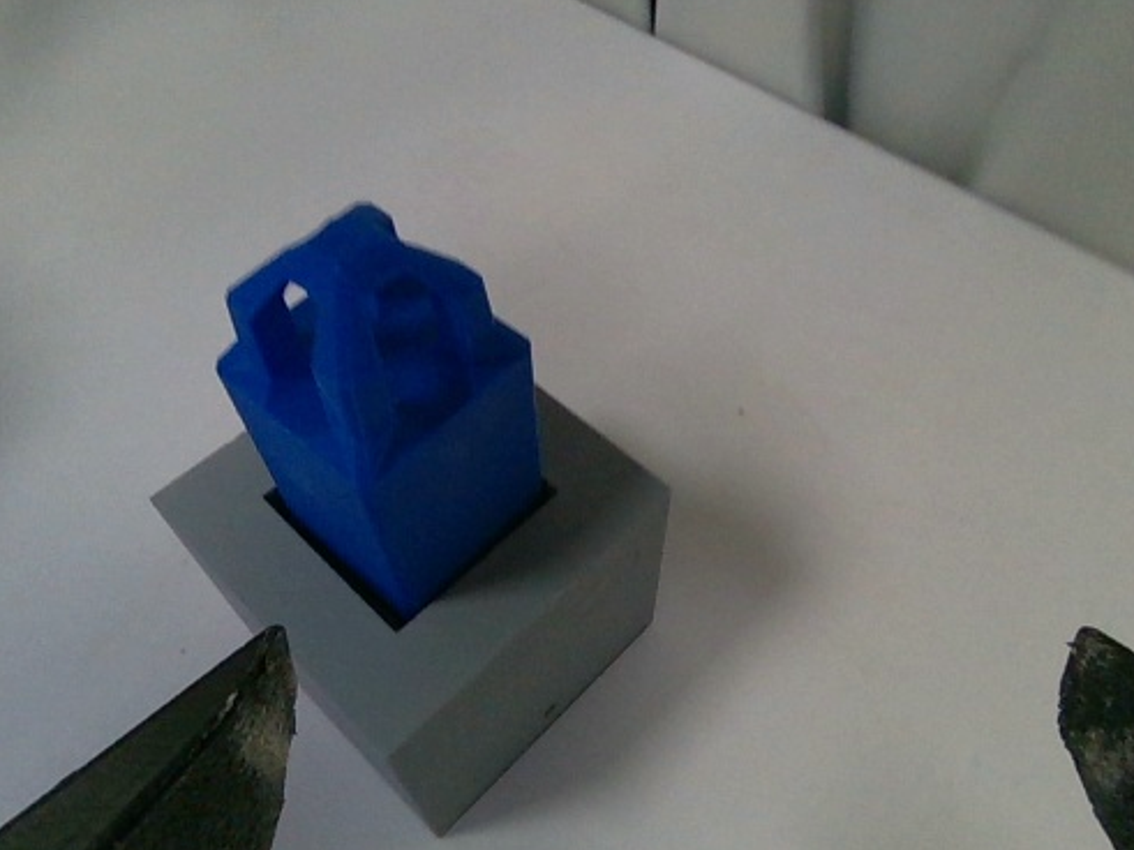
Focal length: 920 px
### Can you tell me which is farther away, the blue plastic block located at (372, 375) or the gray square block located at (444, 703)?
the gray square block

